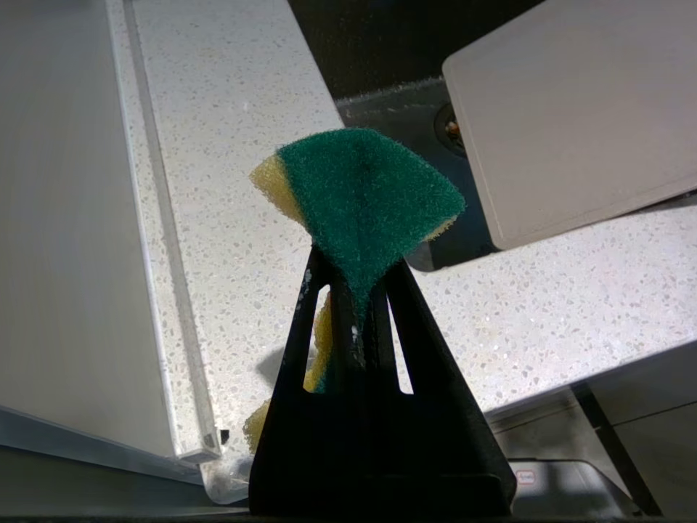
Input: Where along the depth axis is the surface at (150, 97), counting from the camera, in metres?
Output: 0.414 metres
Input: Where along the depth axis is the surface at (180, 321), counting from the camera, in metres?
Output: 0.307 metres
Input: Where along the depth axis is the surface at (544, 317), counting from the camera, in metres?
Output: 0.319 metres
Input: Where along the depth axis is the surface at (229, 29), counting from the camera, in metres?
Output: 0.460 metres
